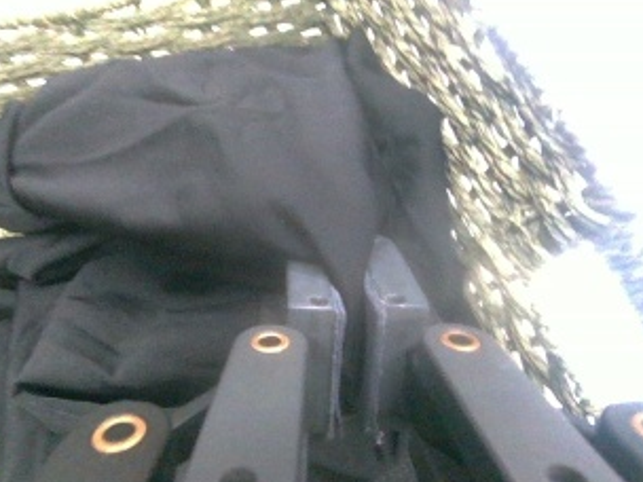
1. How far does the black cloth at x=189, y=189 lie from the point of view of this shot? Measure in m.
Around 0.104 m
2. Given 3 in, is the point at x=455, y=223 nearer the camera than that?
No
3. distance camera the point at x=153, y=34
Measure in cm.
Around 18.4 cm
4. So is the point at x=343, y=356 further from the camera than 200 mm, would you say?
No
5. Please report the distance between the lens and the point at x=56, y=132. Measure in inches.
Around 4.7 in
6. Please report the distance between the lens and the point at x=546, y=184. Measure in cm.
Around 12.2 cm
